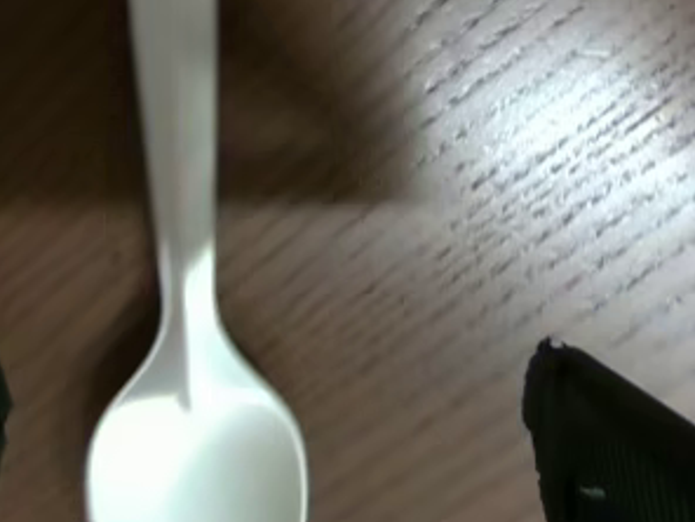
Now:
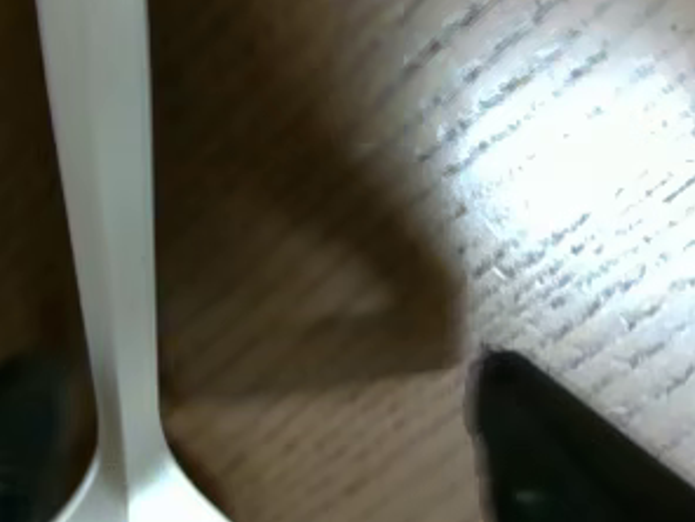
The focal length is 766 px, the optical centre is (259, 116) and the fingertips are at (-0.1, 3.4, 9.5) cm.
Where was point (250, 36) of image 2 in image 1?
out of view
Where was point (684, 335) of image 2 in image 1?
[642, 242]
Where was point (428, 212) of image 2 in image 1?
[434, 133]
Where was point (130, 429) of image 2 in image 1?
[189, 310]
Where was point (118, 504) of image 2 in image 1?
[179, 367]
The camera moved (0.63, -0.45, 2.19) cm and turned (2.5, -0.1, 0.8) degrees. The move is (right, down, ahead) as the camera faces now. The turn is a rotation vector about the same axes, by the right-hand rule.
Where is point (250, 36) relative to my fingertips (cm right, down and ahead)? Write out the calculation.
Match in image 1: out of view, so can't triangulate
Depth by eye ≈ 8.7 cm
Right of the camera = (x - centre x) * depth / focal length = (250 - 259) * 8.7 / 766 = -0.1 cm
Down from the camera = (y - centre y) * depth / focal length = (36 - 116) * 8.7 / 766 = -0.9 cm
Offset = (right, down, depth) - fingertips = (-0.1, -0.9, 8.7) - (-0.1, 3.4, 9.5) = (0.0, -4.3, -0.8) cm
Between the fingers? no
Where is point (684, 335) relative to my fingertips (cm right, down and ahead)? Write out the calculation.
Match in image 1: (642, 242)
Lens distortion: small
Corrected for the turn = (642, 242) rotated by (-2.5, 0.1, -0.8) degrees = (649, 271)
Parallax in y = 271 - 335 = -64 px
Pixels from centre = 271 - 116 = 155 px
Depth = (focal length * move down - pixels from centre * move ahead) / parallax = (766 * (-0.45) - 155 * 2.19) / (-64) = (-344.7 - 339.45) / (-64) = -684.15 / (-64) = 10.7 cm
Right of the camera = (x - centre x) * depth / focal length = (684 - 259) * 10.7 / 766 = 5.9 cm
Down from the camera = (y - centre y) * depth / focal length = (335 - 116) * 10.7 / 766 = 3.1 cm
Offset = (right, down, depth) - fingertips = (5.9, 3.1, 10.7) - (-0.1, 3.4, 9.5) = (6.0, -0.3, 1.2) cm
Between the fingers? no
